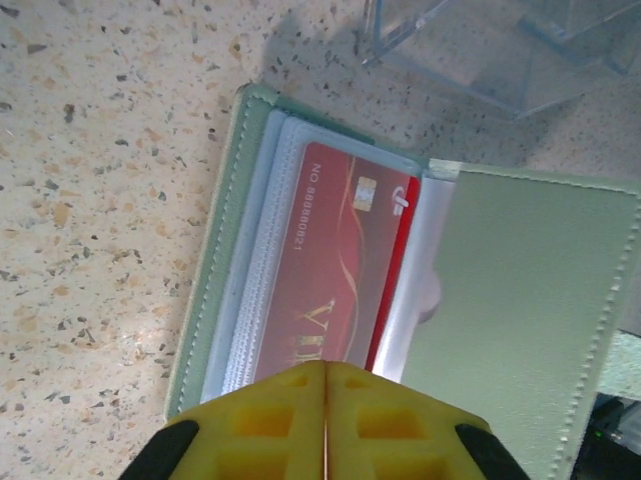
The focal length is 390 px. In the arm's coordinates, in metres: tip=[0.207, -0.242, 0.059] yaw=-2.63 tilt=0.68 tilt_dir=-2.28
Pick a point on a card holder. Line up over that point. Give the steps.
Card holder: at (216, 280)
Where the gripper would land: (256, 327)
Error right in the image: about -0.010 m
Error up in the image: about 0.016 m
Image right, in the arm's axes = (cos(yaw), sin(yaw)) = (cos(-2.63), sin(-2.63)) = (-0.872, -0.490)
Image up, in the arm's axes = (-sin(yaw), cos(yaw)) = (0.490, -0.872)
Move = error right * image right + error up * image up = -0.010 * (-0.872, -0.490) + 0.016 * (0.490, -0.872) = (0.017, -0.009) m
Target = tip + move = (0.207, -0.242) + (0.017, -0.009) = (0.224, -0.251) m
Length of the move = sqrt(0.017^2 + (-0.009)^2) = 0.019 m
Lined up before the move (within 0.02 m)? 0.019 < 0.02, so yes
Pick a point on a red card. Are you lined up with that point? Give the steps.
Red card: at (336, 270)
Where the gripper would land: (256, 327)
Error right in the image: about 0.029 m
Error up in the image: about 0.013 m
Image right, in the arm's axes = (cos(yaw), sin(yaw)) = (cos(-2.63), sin(-2.63)) = (-0.872, -0.490)
Image up, in the arm's axes = (-sin(yaw), cos(yaw)) = (0.490, -0.872)
Move = error right * image right + error up * image up = 0.029 * (-0.872, -0.490) + 0.013 * (0.490, -0.872) = (-0.019, -0.026) m
Target = tip + move = (0.207, -0.242) + (-0.019, -0.026) = (0.188, -0.268) m
Length of the move = sqrt((-0.019)^2 + (-0.026)^2) = 0.032 m
Lined up (within 0.02 m)? 0.032 >= 0.02, so no
